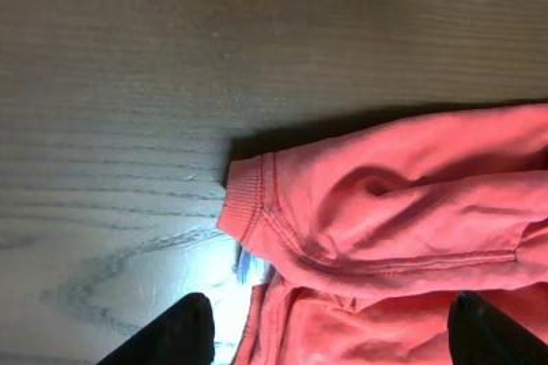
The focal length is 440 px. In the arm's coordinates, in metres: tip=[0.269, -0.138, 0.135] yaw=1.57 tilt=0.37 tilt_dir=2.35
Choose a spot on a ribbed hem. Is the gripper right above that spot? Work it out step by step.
Ribbed hem: at (250, 191)
Going straight down, the gripper lands at: (263, 179)
Error right in the picture ≈ -0.006 m
Error up in the picture ≈ -0.005 m
Picture right, in the arm's axes = (cos(yaw), sin(yaw)) = (cos(1.57), sin(1.57)) = (0.001, 1.000)
Picture up, in the arm's axes = (-sin(yaw), cos(yaw)) = (-1.000, 0.001)
Move = error right × picture right + error up × picture up = -0.006 × (0.001, 1.000) + (-0.005) × (-1.000, 0.001) = (0.005, -0.006) m
Target = tip + move = (0.269, -0.138) + (0.005, -0.006) = (0.274, -0.144) m
Length of the move = √(0.005² + (-0.006)²) = 0.008 m
Lined up (within 0.02 m)? 0.008 < 0.02, so yes
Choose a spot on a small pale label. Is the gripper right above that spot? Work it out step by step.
Small pale label: at (245, 268)
Going straight down, the gripper lands at: (263, 179)
Error right in the picture ≈ -0.008 m
Error up in the picture ≈ -0.055 m
Picture right, in the arm's axes = (cos(yaw), sin(yaw)) = (cos(1.57), sin(1.57)) = (0.001, 1.000)
Picture up, in the arm's axes = (-sin(yaw), cos(yaw)) = (-1.000, 0.001)
Move = error right × picture right + error up × picture up = -0.008 × (0.001, 1.000) + (-0.055) × (-1.000, 0.001) = (0.055, -0.008) m
Target = tip + move = (0.269, -0.138) + (0.055, -0.008) = (0.324, -0.146) m
Length of the move = √(0.055² + (-0.008)²) = 0.056 m
Lined up (within 0.02 m)? 0.056 ≥ 0.02, so no
